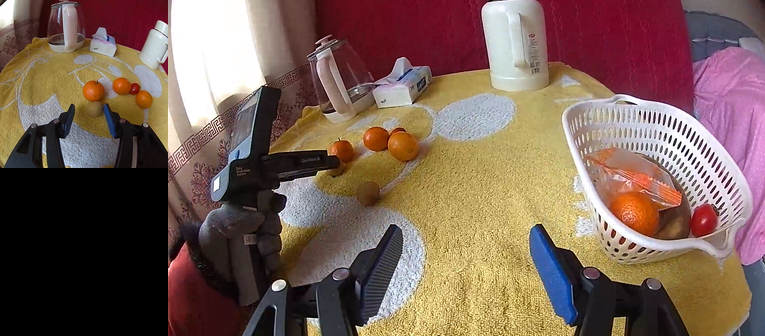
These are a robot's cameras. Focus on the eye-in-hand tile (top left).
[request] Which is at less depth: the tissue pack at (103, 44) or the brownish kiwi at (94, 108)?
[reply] The brownish kiwi.
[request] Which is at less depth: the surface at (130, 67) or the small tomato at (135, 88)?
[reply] The small tomato at (135, 88).
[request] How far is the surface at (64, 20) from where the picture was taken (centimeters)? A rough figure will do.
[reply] About 15cm.
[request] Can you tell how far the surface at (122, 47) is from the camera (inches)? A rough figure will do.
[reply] About 13in.
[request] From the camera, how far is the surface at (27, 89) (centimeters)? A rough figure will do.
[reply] About 15cm.
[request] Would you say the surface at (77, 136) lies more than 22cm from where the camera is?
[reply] No.
